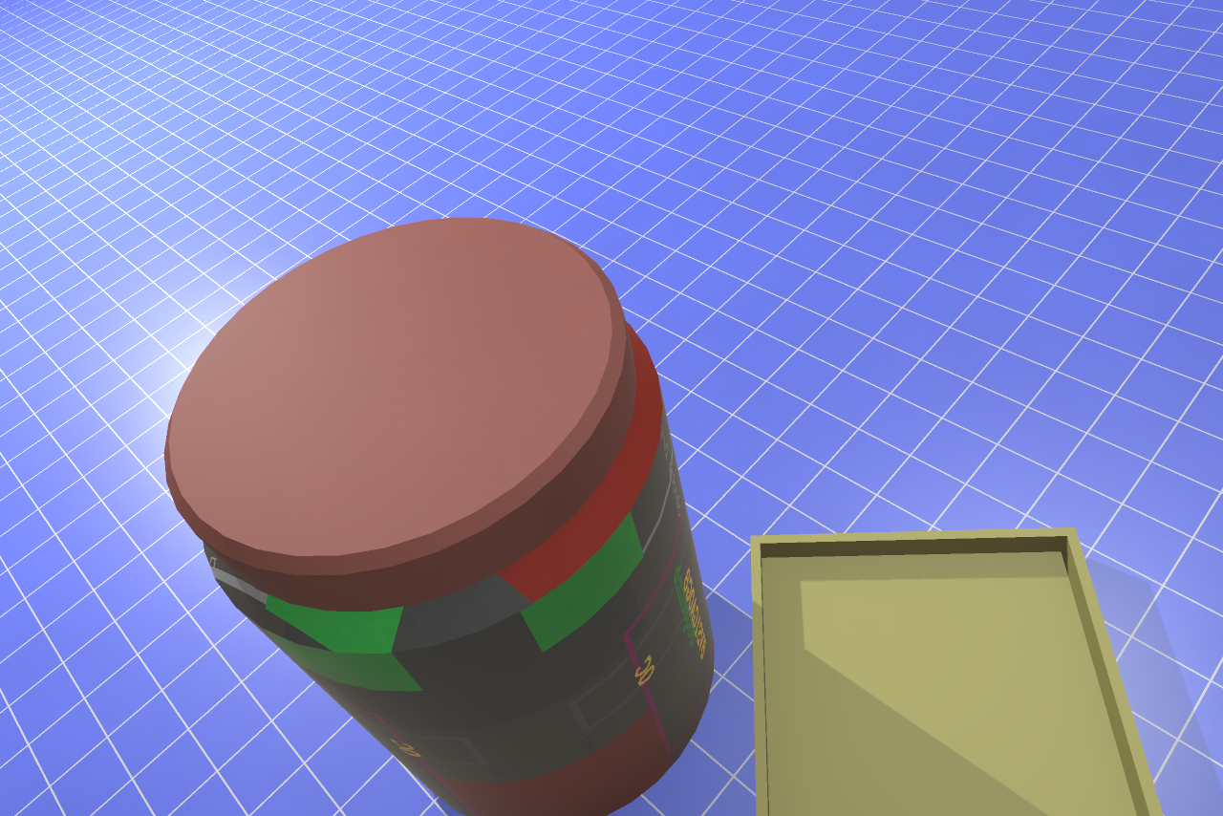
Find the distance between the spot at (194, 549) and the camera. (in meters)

0.293 metres

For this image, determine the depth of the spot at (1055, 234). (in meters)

0.315 metres

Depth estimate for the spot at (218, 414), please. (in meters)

0.148 metres

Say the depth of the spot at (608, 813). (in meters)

0.206 metres

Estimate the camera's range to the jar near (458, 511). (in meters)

0.124 metres

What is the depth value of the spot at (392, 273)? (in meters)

0.165 metres

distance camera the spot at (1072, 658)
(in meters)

0.213 metres

